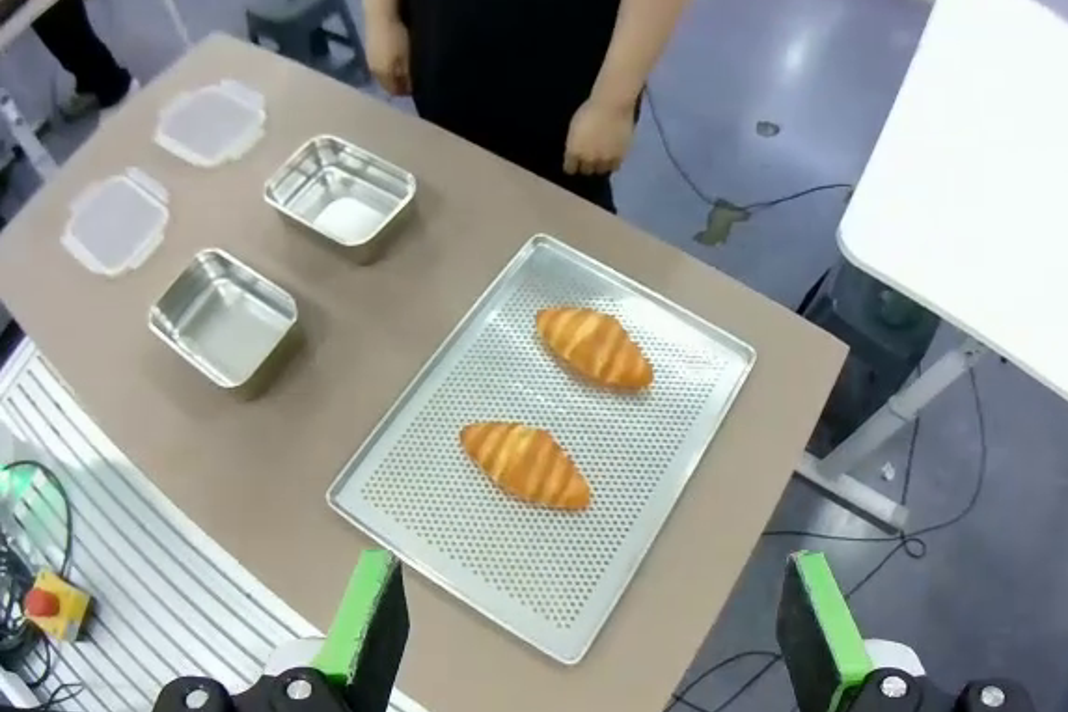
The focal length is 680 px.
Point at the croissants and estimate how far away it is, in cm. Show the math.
Pixel: (528, 463)
Endpoints: (463, 450), (583, 477)
Size in pixels = sqrt((583 - 463)^2 + (477 - 450)^2) = 123 px
Physical size: about 12.4 cm
Depth = focal length * physical size / size in pixels = 680 * 12.4 / 123 = 68.6 cm
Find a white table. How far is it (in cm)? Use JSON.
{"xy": [1007, 189], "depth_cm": 96.0}
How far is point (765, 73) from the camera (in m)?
2.317
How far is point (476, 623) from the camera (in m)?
0.622
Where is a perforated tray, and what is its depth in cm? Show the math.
Pixel: (465, 487)
Endpoints: (429, 363), (669, 513)
Size in pixels = sqrt((669 - 429)^2 + (513 - 363)^2) = 283 px
Physical size: about 30.9 cm
Depth = focal length * physical size / size in pixels = 680 * 30.9 / 283 = 74.2 cm
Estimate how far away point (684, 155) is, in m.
2.096
